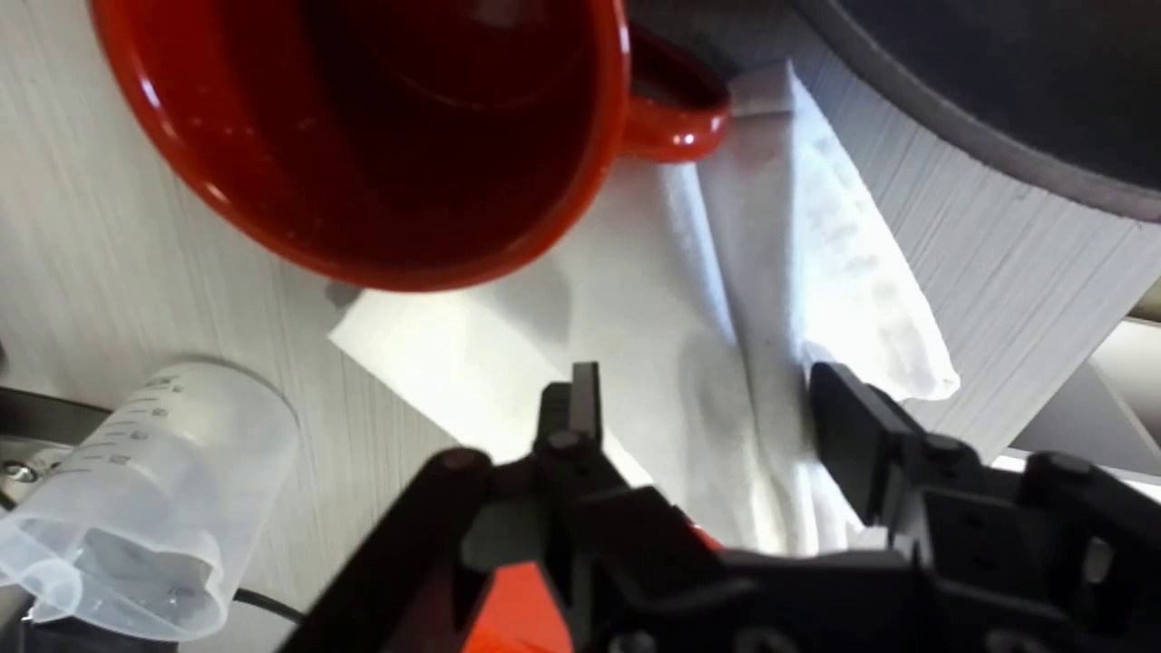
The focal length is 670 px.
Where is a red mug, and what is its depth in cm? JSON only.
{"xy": [380, 163], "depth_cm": 16.6}
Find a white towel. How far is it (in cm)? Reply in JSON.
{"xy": [652, 298], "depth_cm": 19.1}
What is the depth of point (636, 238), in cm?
18.2
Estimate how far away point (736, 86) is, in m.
0.163
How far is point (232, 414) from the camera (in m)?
0.262
